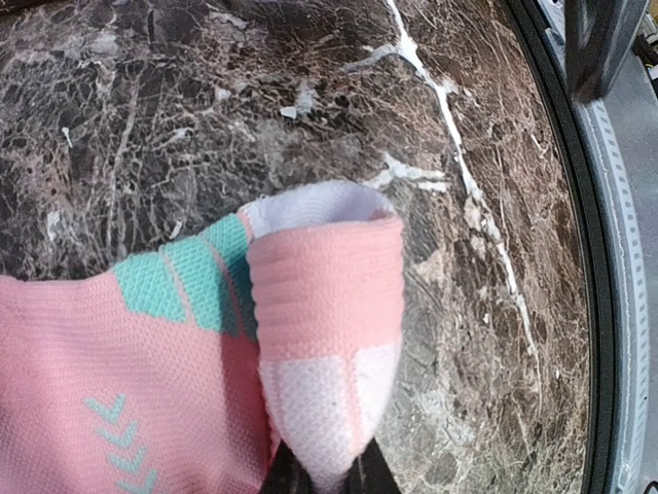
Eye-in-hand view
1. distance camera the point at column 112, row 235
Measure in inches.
about 3.6 in
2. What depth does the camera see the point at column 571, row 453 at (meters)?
about 0.154 m
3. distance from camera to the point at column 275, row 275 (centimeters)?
about 7.5 cm
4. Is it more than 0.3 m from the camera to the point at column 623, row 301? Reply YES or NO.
NO
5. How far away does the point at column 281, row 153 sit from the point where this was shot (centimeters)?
about 11.6 cm
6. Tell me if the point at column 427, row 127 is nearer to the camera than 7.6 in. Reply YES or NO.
YES
